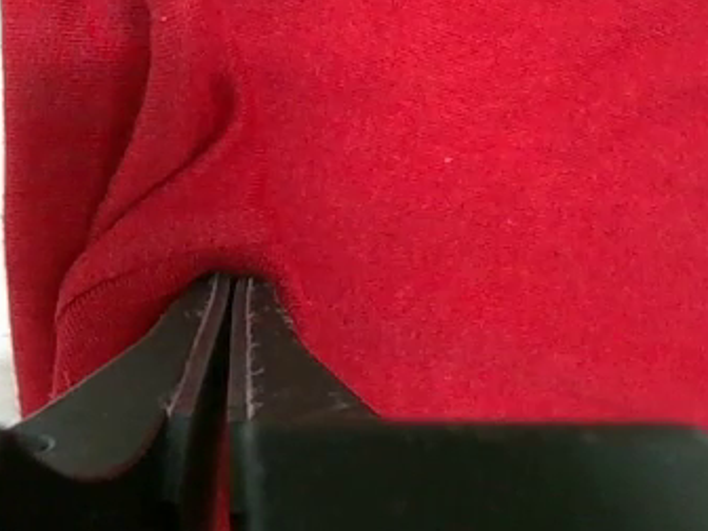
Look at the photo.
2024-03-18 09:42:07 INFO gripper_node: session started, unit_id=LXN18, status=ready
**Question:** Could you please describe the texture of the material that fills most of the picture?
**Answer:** It has a fine, knit-like woven texture.

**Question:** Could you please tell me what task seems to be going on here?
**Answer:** Gripping or handling fabric

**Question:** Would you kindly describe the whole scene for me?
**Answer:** A large piece of red cloth fills most of the view, with folds bunched up on the left side. Dark gripper fingers reach in from the bottom and meet at the cloth. A thin strip of a pale background shows along the left edge.

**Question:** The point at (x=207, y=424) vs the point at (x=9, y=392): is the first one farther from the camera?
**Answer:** Nope.

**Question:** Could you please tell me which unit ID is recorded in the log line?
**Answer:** LXN18

